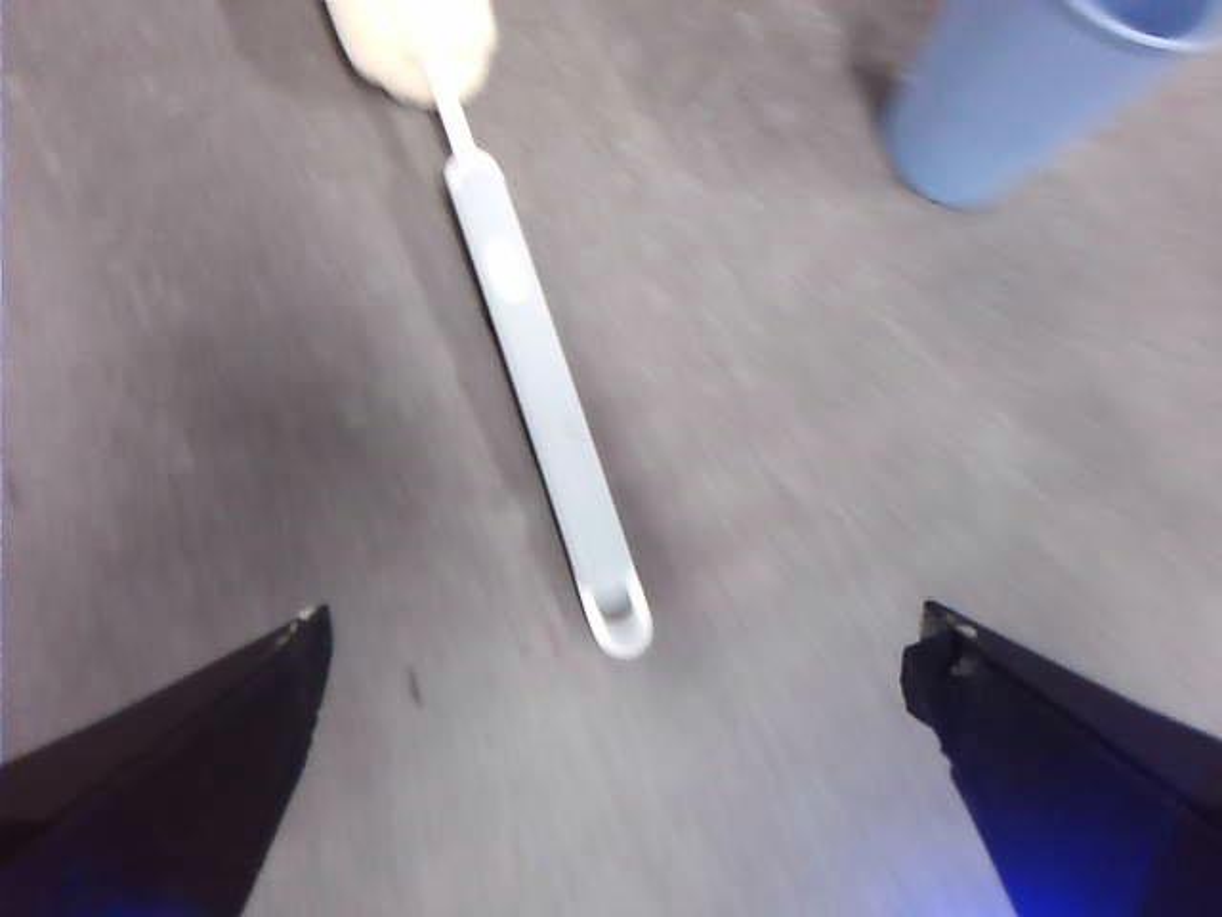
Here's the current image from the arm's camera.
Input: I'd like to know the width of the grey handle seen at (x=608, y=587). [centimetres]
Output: 1.8 cm.
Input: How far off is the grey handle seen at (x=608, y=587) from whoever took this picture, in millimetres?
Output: 268 mm.
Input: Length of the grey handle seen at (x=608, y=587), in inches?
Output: 7.0 in.
